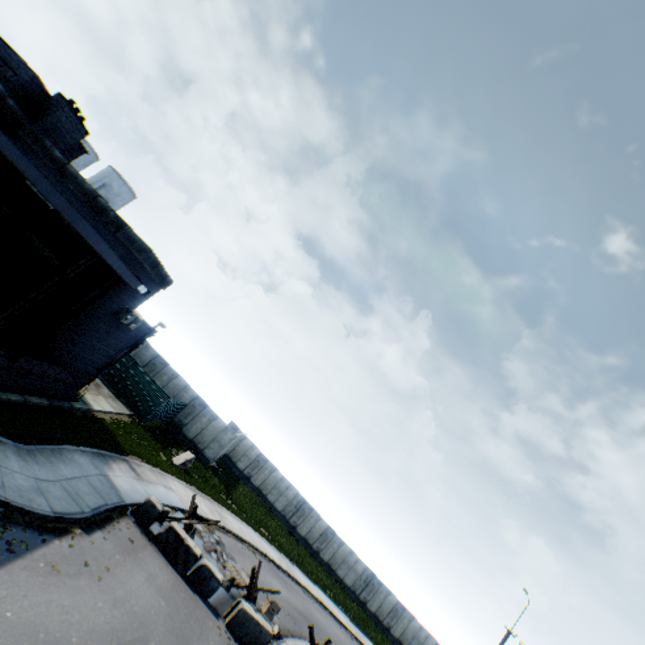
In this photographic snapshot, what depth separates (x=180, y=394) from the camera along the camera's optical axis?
36265 millimetres

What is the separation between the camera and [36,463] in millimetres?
13518

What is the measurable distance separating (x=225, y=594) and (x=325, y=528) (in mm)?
30781

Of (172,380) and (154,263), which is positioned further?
(172,380)

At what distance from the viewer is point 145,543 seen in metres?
15.7

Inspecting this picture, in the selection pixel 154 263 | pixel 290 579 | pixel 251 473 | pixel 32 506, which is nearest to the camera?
pixel 32 506

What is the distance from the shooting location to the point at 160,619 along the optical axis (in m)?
12.6

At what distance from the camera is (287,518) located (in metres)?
46.1

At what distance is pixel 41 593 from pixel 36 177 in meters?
10.5

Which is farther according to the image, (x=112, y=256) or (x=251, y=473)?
(x=251, y=473)

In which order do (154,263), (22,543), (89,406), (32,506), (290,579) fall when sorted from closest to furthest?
(22,543) < (32,506) < (154,263) < (89,406) < (290,579)

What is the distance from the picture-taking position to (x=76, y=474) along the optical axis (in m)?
15.1

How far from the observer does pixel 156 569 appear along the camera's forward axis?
1485cm

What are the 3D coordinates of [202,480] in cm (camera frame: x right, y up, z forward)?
(-860, -1153, 3118)

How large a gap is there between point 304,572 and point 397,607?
17.5 m

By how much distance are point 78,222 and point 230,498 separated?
27431 mm

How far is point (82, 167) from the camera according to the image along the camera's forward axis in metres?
48.8

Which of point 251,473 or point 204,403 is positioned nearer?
point 204,403

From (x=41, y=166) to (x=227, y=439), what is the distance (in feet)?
79.7

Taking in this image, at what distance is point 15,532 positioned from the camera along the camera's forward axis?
415 inches

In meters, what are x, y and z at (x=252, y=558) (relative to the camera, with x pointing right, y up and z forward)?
(-4.18, -14.49, 25.91)

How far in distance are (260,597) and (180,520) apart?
261 inches

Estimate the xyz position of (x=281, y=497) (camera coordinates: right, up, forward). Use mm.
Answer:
(-4357, -19344, 46616)
